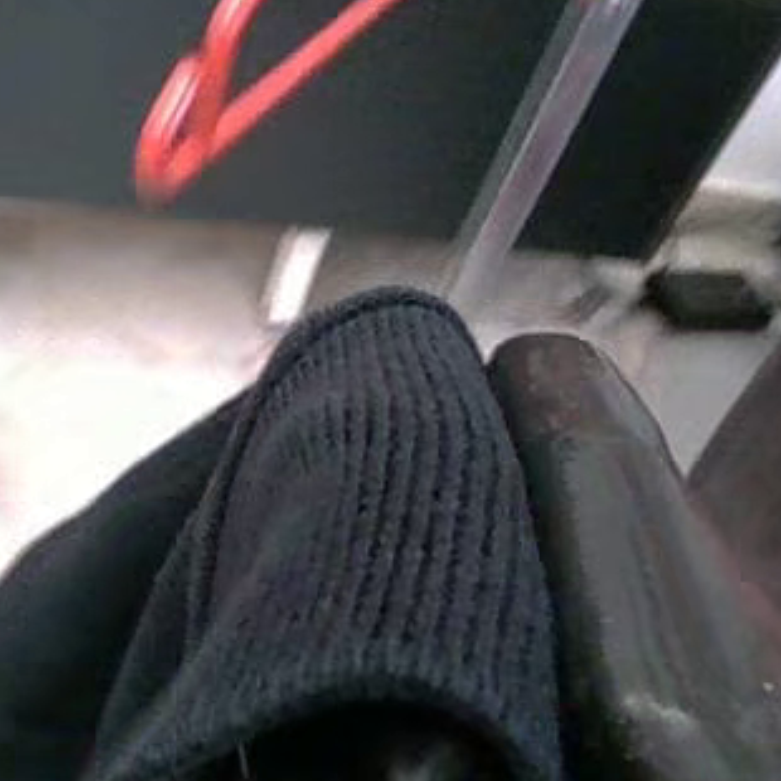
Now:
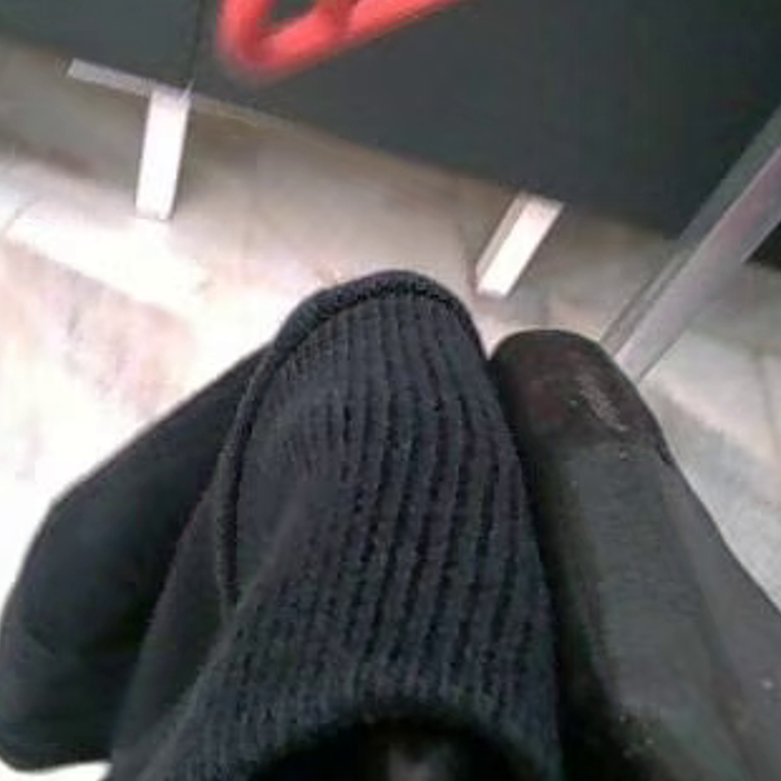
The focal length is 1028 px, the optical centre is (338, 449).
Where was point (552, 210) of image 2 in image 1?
[321, 239]
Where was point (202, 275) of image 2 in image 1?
[12, 364]
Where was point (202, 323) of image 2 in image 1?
[25, 409]
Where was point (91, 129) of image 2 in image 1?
out of view
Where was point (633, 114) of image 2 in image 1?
[373, 144]
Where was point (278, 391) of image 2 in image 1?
on the gripper
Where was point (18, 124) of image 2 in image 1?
out of view
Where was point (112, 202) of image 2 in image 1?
out of view
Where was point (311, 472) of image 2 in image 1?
on the gripper
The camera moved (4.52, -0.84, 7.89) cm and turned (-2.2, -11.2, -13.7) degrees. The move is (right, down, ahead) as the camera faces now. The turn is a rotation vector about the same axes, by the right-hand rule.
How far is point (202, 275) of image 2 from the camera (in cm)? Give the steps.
Same point in image 1: (12, 364)
Lens distortion: small
Corrected for the turn = (12, 364) rotated by (2.2, 11.2, 13.7) degrees = (252, 279)
Disparity in x = 252 − 202 = 50 px
Pixels from centre = 252 − 338 = -86 px
Depth = (focal length × move right − pixels from centre × move ahead) / disparity = (1028 × 4.52 − (-86) × 7.89) / 50 = (4646.56 − (-678.54)) / 50 = 5325.1 / 50 = 106.5 cm
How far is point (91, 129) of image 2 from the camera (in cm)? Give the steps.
Same point in image 1: out of view, so can't triangulate
Depth ≈ 115.4 cm
